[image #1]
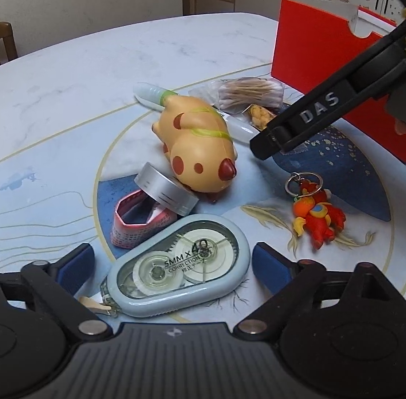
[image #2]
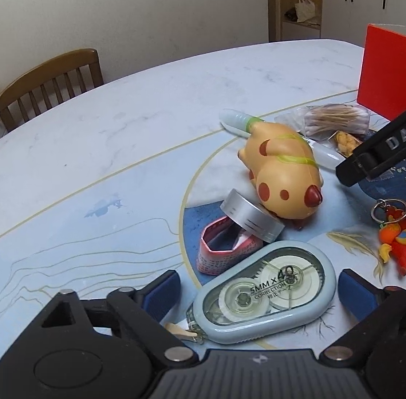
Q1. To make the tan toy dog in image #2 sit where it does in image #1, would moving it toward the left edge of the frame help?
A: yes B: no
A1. A: yes

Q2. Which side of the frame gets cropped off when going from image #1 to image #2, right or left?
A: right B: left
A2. A: right

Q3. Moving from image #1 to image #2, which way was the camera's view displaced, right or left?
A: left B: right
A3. A: left

